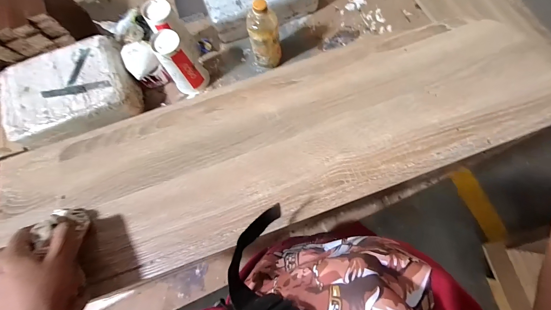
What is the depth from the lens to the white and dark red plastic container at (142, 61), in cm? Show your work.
Edge pixels: (129, 43), (156, 87)
Physical size across the view ~ 13.1 cm
Size in the image = sqrt((156 - 129)**2 + (87 - 43)**2) = 52 px
Focal length ~ 280 px
Distance from the camera = focal length * physical size / size in the image = 280 * 13.1 / 52 = 70.5 cm
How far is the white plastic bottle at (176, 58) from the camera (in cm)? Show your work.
Edge pixels: (160, 31), (201, 92)
Physical size across the view ~ 17.4 cm
Size in the image = sqrt((201 - 160)**2 + (92 - 31)**2) = 73 px
Distance from the camera = focal length * physical size / size in the image = 280 * 17.4 / 73 = 66.7 cm
